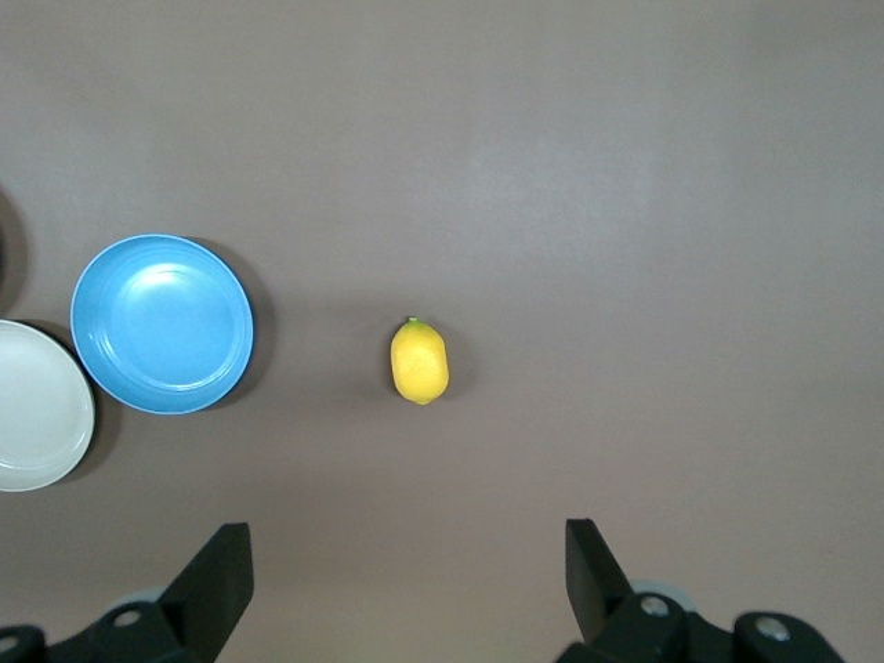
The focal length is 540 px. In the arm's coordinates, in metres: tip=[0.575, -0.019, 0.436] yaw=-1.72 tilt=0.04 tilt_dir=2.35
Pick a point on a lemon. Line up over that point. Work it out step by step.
Lemon: pixel (421, 359)
Spot straight below the gripper: (442, 327)
Gap right in the picture ~ -0.020 m
Gap up in the picture ~ -0.024 m
Picture right, in the arm's axes = (cos(yaw), sin(yaw)) = (cos(-1.72), sin(-1.72)) = (-0.149, -0.989)
Picture up, in the arm's axes = (-sin(yaw), cos(yaw)) = (0.989, -0.149)
Move = gap right * picture right + gap up * picture up = -0.020 * (-0.149, -0.989) + (-0.024) * (0.989, -0.149) = (-0.021, 0.023) m
Goal = tip + move = (0.575, -0.019) + (-0.021, 0.023) = (0.554, 0.004) m
Length of the move = sqrt((-0.021)**2 + 0.023**2) = 0.031 m
Lined up to begin with (within 0.02 m)? 0.031 >= 0.02, so no
